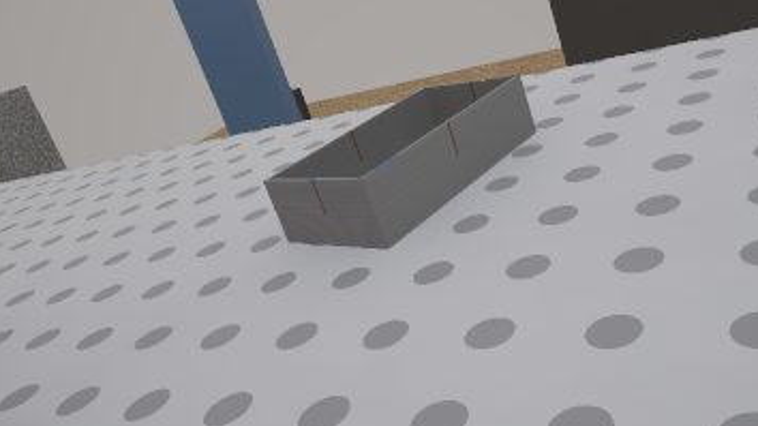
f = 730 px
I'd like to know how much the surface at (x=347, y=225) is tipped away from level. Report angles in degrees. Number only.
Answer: 90
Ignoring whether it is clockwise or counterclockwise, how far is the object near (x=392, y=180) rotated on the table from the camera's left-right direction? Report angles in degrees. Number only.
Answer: 47
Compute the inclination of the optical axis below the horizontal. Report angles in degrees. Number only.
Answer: 20
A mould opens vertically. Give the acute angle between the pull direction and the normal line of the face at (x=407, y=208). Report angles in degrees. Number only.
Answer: 90
